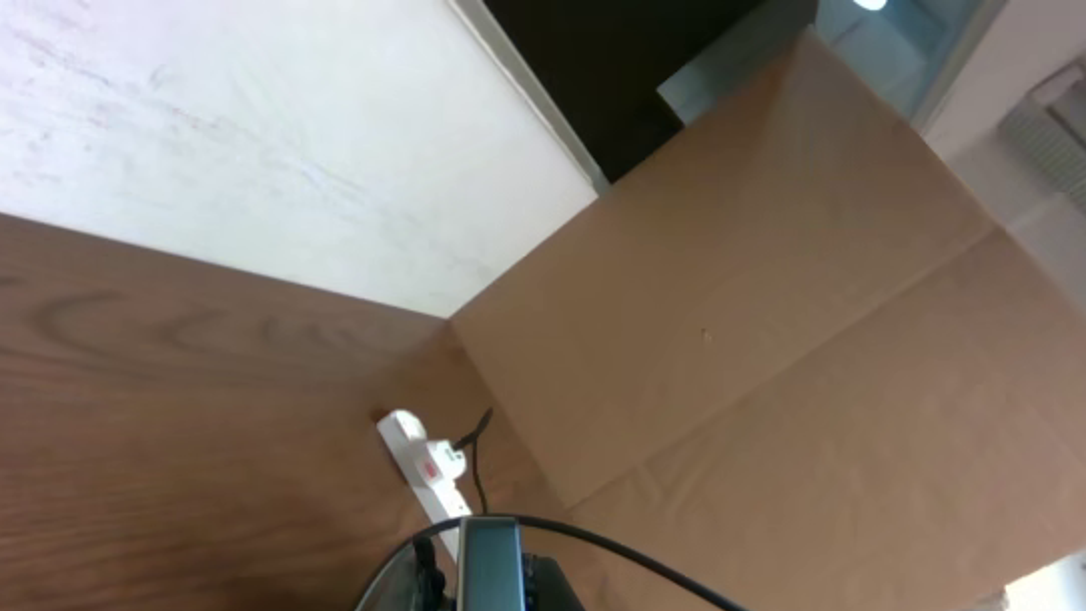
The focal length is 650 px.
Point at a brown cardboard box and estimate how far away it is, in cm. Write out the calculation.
Pixel: (794, 343)
Edges: (636, 171), (980, 596)
Span in pixels = sqrt((980 - 636)^2 + (596 - 171)^2) = 547 px
Real span ≈ 78.4 cm
Distance = focal length * real span / span in pixels = 650 * 78.4 / 547 = 93.2 cm
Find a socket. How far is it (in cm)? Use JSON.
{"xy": [423, 459], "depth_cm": 74.4}
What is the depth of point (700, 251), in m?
1.031
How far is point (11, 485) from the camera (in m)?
0.379
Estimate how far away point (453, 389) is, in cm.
105.7
